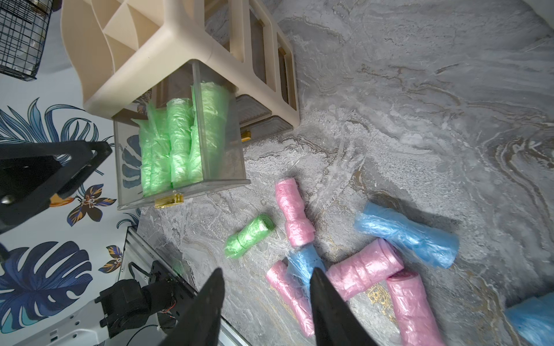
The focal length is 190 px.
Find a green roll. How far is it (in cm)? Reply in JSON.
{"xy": [258, 228], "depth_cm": 34.5}
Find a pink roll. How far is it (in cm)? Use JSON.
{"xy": [368, 267], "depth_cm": 24.7}
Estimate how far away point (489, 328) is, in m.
0.210
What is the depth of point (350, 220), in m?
0.296
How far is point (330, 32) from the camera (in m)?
0.346
